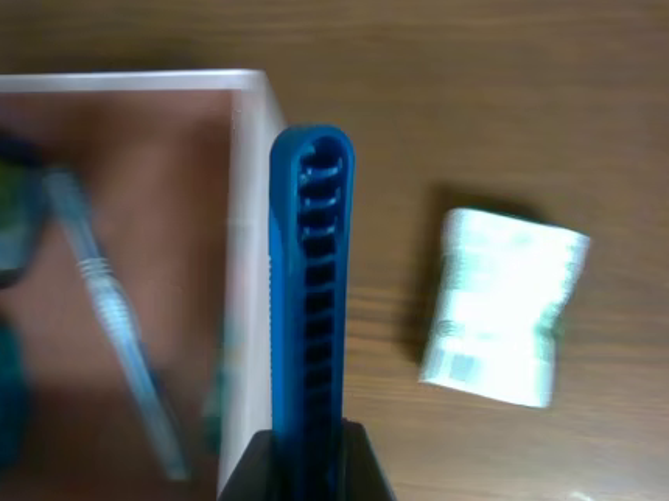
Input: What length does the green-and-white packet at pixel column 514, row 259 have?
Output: About 8.2 cm.
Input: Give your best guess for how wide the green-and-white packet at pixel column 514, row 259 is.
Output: About 5.3 cm.
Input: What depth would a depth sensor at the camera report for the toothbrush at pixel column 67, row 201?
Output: About 29.6 cm.
